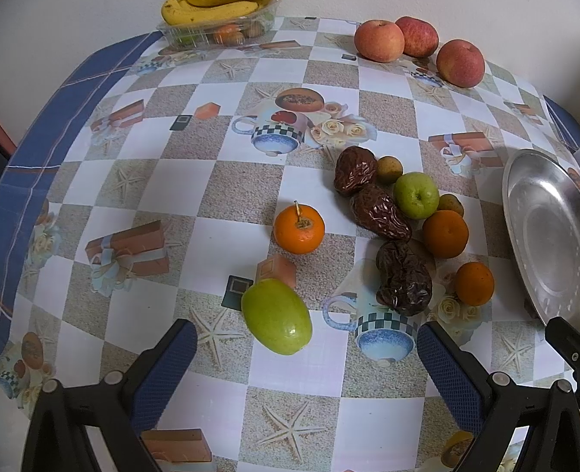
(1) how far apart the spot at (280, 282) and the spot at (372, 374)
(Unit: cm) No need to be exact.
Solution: ~9 cm
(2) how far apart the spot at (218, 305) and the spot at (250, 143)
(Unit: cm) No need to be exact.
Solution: ~15 cm
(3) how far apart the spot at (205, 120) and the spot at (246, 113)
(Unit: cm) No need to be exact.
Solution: ~4 cm
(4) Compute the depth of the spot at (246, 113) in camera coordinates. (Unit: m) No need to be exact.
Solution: ~0.26 m
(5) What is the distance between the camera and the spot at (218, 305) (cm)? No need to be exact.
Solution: ~19 cm
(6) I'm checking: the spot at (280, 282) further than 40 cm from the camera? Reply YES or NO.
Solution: NO
